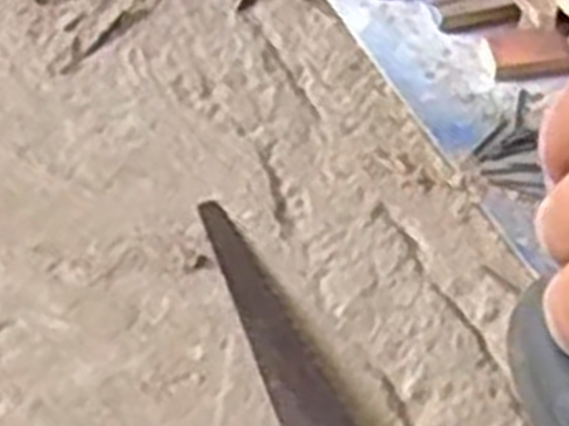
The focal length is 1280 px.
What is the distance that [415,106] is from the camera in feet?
3.180

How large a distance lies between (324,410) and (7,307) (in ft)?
0.748

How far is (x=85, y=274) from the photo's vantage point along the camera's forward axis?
89.8cm

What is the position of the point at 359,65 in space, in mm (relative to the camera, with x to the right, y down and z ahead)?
(58, -115, 994)

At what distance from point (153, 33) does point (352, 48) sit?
0.156 meters

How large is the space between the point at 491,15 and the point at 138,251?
32.2cm

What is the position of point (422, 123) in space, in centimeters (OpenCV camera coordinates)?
(10.3, -6.7, 95.8)

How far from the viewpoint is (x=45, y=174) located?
3.101 feet

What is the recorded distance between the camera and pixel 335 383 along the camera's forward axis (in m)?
0.834

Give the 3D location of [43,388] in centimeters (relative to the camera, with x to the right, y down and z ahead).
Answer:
(-15.4, 11.4, 85.5)

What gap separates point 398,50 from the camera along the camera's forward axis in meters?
0.992

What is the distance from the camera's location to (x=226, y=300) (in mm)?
878

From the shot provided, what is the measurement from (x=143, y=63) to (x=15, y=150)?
119 millimetres

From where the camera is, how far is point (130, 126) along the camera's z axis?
968mm

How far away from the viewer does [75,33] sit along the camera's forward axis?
102.1cm

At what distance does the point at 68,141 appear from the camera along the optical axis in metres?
0.961
